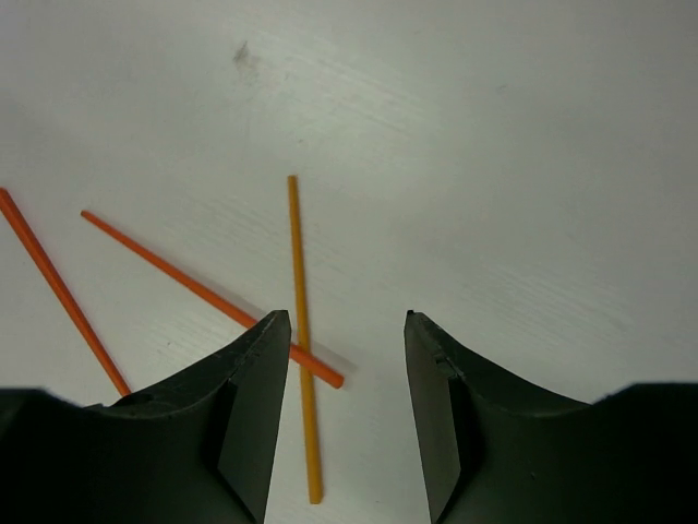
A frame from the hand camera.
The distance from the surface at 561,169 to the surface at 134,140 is 23.3 cm.
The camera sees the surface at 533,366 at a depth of 22.3 cm.
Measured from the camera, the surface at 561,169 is 21.3 cm away.
